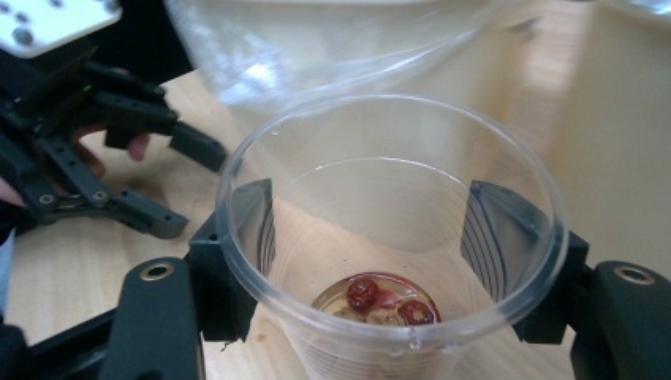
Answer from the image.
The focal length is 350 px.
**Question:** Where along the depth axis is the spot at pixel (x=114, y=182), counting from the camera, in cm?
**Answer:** 28.9 centimetres

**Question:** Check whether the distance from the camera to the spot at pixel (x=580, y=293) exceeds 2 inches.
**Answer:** yes

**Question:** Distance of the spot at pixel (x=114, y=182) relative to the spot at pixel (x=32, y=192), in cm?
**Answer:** 12.6 centimetres

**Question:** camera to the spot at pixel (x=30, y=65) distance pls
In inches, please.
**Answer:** 6.9 inches

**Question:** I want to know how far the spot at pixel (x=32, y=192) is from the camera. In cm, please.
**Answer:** 16.8 centimetres

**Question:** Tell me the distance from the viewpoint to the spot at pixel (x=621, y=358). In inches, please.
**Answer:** 1.9 inches

